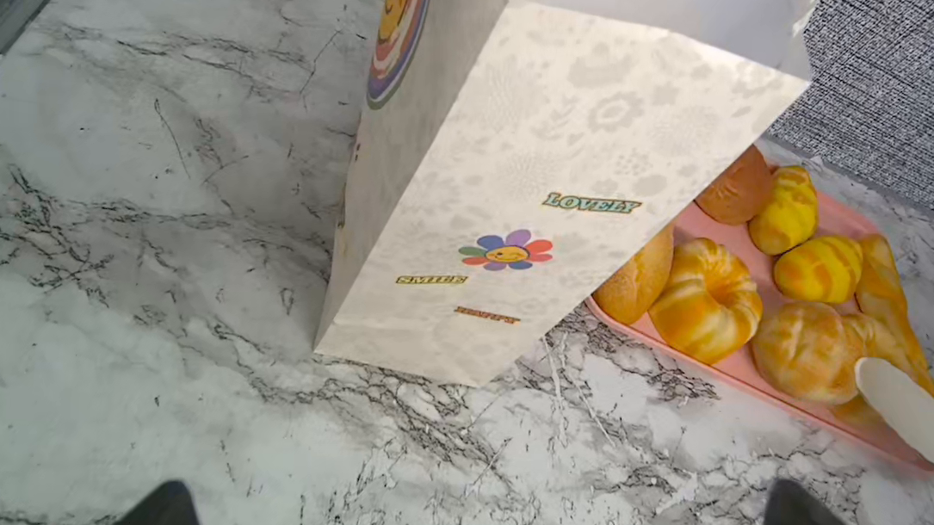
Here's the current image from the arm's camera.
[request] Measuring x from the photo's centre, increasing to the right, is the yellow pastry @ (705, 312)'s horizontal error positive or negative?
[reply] positive
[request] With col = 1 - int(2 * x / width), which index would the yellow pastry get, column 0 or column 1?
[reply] column 0
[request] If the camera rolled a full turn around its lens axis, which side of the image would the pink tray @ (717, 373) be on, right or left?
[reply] right
